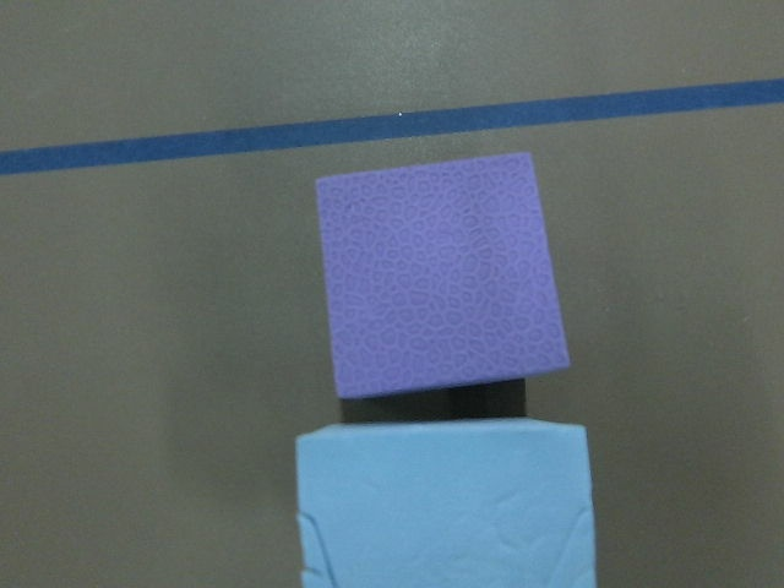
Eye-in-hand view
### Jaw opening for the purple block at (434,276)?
~6.0 centimetres.

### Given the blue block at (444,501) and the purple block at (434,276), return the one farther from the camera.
The purple block.

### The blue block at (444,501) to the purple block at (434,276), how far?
~5.6 centimetres.

